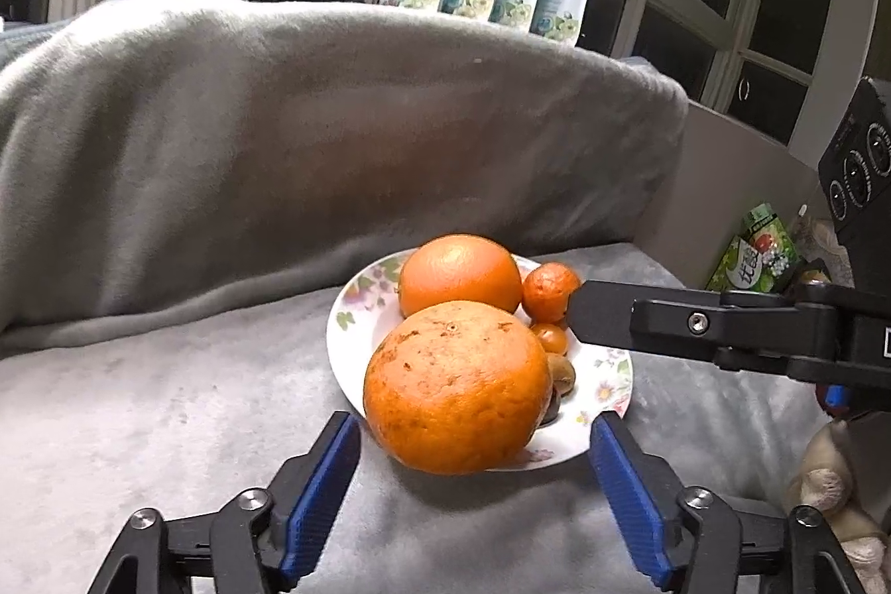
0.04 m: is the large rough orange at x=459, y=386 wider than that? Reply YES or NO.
YES
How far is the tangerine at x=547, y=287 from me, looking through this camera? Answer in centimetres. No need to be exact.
25 cm
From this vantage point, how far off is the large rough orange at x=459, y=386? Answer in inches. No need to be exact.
5 in
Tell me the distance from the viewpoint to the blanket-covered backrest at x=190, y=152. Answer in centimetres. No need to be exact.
17 cm
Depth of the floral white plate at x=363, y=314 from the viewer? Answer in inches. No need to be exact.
9 in
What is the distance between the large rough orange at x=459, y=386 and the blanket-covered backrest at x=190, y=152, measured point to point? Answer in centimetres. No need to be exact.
19 cm
